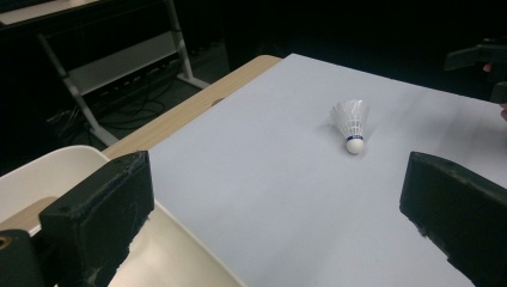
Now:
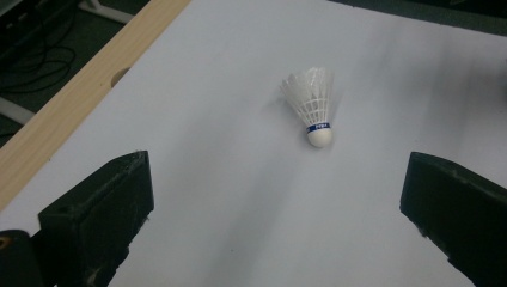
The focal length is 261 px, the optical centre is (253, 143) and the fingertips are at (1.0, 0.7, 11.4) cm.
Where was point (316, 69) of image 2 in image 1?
[356, 101]
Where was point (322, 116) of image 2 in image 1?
[358, 131]
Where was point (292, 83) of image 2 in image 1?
[339, 108]
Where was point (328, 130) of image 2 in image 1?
[361, 142]
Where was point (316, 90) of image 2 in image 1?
[355, 113]
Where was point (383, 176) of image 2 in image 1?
[402, 179]
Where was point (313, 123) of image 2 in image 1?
[351, 135]
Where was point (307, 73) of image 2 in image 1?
[350, 102]
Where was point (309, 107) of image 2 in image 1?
[349, 124]
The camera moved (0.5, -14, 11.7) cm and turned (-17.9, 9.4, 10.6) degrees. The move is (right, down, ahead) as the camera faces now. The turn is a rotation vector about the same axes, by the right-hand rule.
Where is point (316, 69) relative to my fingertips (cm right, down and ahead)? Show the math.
In image 1: (356, 101)
Lens distortion: small
Without the rotation = (356, 101) rotated by (17.9, -9.4, -10.6) degrees = (300, -2)
Parallax in y = -2 - 69 = -71 px
Pixels from centre = -2 - 143 = -145 px
Depth = (focal length · move down - pixels from centre · move ahead) / parallax = (261 · (-14) - (-145) · 11.7) / (-71) = (-3654 - (-1696.5)) / (-71) = -1957.5 / (-71) = 27.6 cm
Right of the camera = (x - centre x) · depth / focal length = (316 - 253) · 27.6 / 261 = 6.7 cm
Down from the camera = (y - centre y) · depth / focal length = (69 - 143) · 27.6 / 261 = -7.8 cm
Offset = (right, down, depth) - fingertips = (6.7, -7.8, 27.6) - (1.0, 0.7, 11.4) = (5.7, -8.5, 16.2) cm
If I closed now, would that point be between the fingertips? no
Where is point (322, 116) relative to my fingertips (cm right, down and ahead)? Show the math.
In image 1: (358, 131)
Lens distortion: small
Without the rotation = (358, 131) rotated by (17.9, -9.4, -10.6) degrees = (305, 32)
Parallax in y = 32 - 116 = -84 px
Pixels from centre = 32 - 143 = -111 px
Depth = (focal length · move down - pixels from centre · move ahead) / parallax = (261 · (-14) - (-111) · 11.7) / (-84) = (-3654 - (-1298.7)) / (-84) = -2355.3 / (-84) = 28.0 cm
Right of the camera = (x - centre x) · depth / focal length = (322 - 253) · 28.0 / 261 = 7.4 cm
Down from the camera = (y - centre y) · depth / focal length = (116 - 143) · 28.0 / 261 = -2.9 cm
Offset = (right, down, depth) - fingertips = (7.4, -2.9, 28.0) - (1.0, 0.7, 11.4) = (6.4, -3.6, 16.6) cm
If I closed now, would that point be between the fingertips? no
